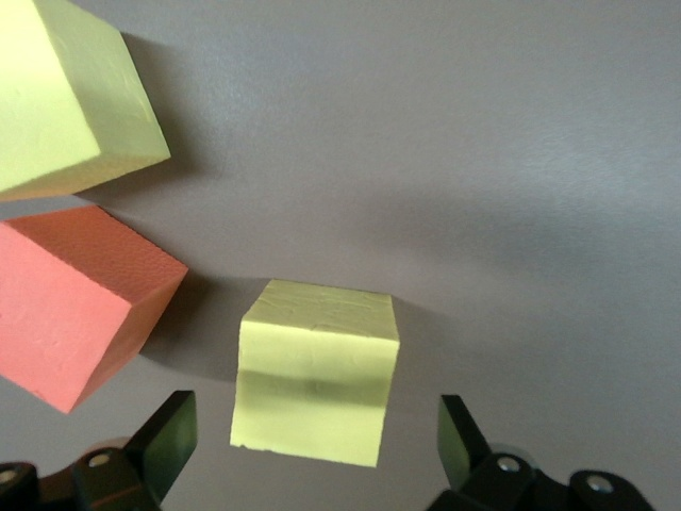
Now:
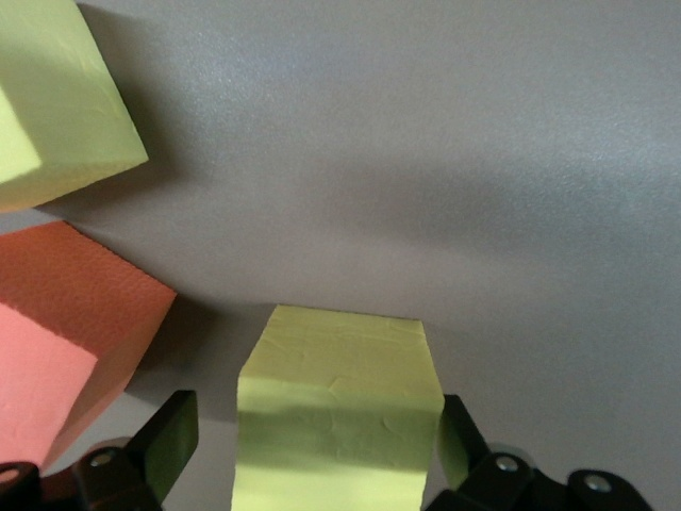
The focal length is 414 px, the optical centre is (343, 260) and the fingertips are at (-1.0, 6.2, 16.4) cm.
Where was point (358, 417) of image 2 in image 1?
[332, 353]
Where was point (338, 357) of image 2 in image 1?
[320, 313]
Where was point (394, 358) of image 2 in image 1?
[364, 316]
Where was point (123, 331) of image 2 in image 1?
[150, 290]
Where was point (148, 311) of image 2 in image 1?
[167, 278]
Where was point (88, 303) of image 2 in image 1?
[122, 267]
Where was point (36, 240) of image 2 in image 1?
[78, 217]
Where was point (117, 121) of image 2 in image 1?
[149, 125]
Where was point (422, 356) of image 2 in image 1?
[387, 315]
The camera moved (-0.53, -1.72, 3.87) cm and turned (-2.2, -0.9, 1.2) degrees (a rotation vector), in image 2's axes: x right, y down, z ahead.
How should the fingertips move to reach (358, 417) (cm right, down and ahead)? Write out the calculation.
Same point in image 1: (332, 353)
Lens distortion: small
With the camera's turn undone = (332, 353) rotated by (2.2, 0.9, -1.2) degrees = (340, 337)
Parallax in y = 337 − 417 = -80 px
Pixels from centre = 337 − 260 = 77 px
Depth = (focal length × move down − pixels from centre × move ahead) / parallax = (414 × (-1.72) − 77 × 3.87) / (-80) = (-712.08 − 297.99) / (-80) = -1010.07 / (-80) = 12.6 cm
Right of the camera = (x − centre x) × depth / focal length = (358 − 343) × 12.6 / 414 = 0.5 cm
Down from the camera = (y − centre y) × depth / focal length = (417 − 260) × 12.6 / 414 = 4.8 cm
Offset = (right, down, depth) − fingertips = (0.5, 4.8, 12.6) − (-1.0, 6.2, 16.4) = (1.5, -1.4, -3.8) cm
Would the fingertips close on that exact spot? maybe
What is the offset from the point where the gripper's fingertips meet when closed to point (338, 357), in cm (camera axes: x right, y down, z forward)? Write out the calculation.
Same point in image 1: (320, 313)
Lens distortion: small
With the camera's turn undone = (320, 313) rotated by (2.2, 0.9, -1.2) degrees = (328, 297)
Parallax in y = 297 − 357 = -60 px
Pixels from centre = 297 − 260 = 37 px
Depth = (focal length × move down − pixels from centre × move ahead) / parallax = (414 × (-1.72) − 37 × 3.87) / (-60) = (-712.08 − 143.19) / (-60) = -855.27 / (-60) = 14.3 cm
Right of the camera = (x − centre x) × depth / focal length = (338 − 343) × 14.3 / 414 = -0.2 cm
Down from the camera = (y − centre y) × depth / focal length = (357 − 260) × 14.3 / 414 = 3.4 cm
Offset = (right, down, depth) − fingertips = (-0.2, 3.4, 14.3) − (-1.0, 6.2, 16.4) = (0.8, -2.8, -2.1) cm
Would the fingertips close on that exact spot? no
